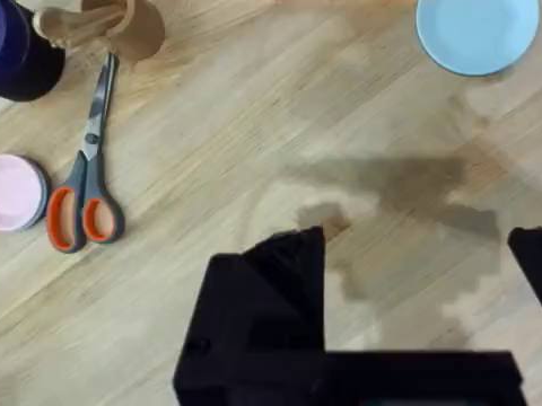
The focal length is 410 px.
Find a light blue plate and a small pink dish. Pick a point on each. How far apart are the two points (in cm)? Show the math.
Light blue plate: at (477, 31), depth ≈ 39.7 cm
Small pink dish: at (6, 192), depth ≈ 42.9 cm
Gap across the image ≈ 50.4 cm
Depth gap = 42.9 - 39.7 = 3.2 cm
Distance = √(gap across the image² + depth gap²) = √(50.4² + 3.2²) = 50.5 cm
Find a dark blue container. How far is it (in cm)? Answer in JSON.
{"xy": [0, 51], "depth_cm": 36.5}
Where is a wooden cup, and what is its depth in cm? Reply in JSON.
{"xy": [114, 24], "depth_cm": 37.9}
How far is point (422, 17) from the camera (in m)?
0.399
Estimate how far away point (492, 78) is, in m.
0.400
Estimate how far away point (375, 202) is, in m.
0.408
